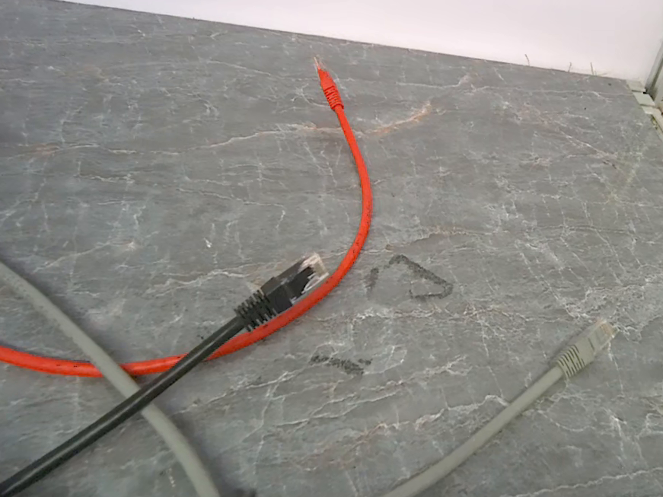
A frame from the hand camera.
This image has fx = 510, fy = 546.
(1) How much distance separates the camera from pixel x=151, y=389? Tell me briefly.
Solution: The camera sees pixel x=151, y=389 at a depth of 240mm.
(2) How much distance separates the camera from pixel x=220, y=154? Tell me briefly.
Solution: The camera sees pixel x=220, y=154 at a depth of 378mm.
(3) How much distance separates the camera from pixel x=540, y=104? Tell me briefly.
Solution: The camera sees pixel x=540, y=104 at a depth of 438mm.
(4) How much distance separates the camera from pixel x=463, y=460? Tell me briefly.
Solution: The camera sees pixel x=463, y=460 at a depth of 222mm.
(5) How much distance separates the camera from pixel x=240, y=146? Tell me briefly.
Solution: The camera sees pixel x=240, y=146 at a depth of 386mm.
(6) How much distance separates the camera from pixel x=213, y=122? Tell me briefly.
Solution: The camera sees pixel x=213, y=122 at a depth of 405mm.
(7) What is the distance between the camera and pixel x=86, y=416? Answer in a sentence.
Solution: From where the picture was taken, pixel x=86, y=416 is about 254mm away.
